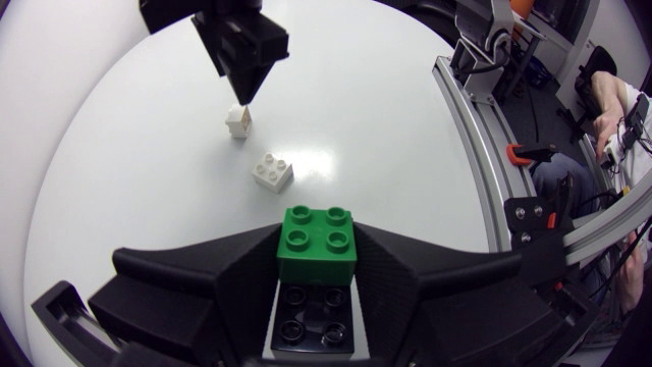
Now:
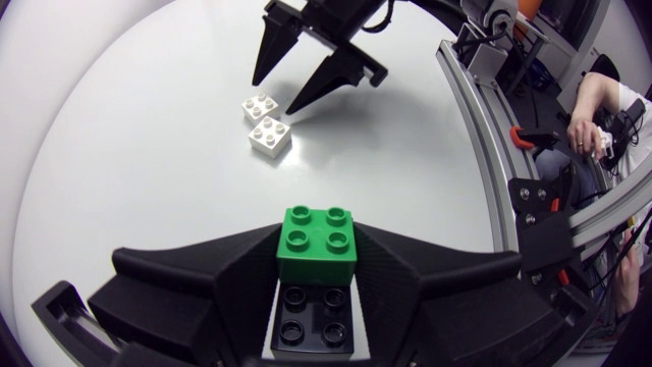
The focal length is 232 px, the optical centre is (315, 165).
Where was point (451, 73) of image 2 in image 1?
[448, 92]
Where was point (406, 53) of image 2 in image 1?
[403, 72]
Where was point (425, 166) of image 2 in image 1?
[423, 191]
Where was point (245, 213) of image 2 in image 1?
hidden
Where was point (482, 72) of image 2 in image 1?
[478, 89]
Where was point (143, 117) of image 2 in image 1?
[146, 150]
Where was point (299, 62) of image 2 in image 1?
[296, 89]
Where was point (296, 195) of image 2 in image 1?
hidden
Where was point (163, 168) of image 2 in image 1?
[170, 203]
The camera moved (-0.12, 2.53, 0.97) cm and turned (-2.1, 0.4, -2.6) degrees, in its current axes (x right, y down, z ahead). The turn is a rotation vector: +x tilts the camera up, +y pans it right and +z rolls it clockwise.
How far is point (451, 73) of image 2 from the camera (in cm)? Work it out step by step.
Same point in image 1: (448, 92)
Lens distortion: too large to triangulate
Estimated depth ≈ 30.0 cm
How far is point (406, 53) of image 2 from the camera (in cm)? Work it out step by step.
Same point in image 1: (403, 72)
Lens distortion: too large to triangulate
Estimated depth ≈ 34.2 cm
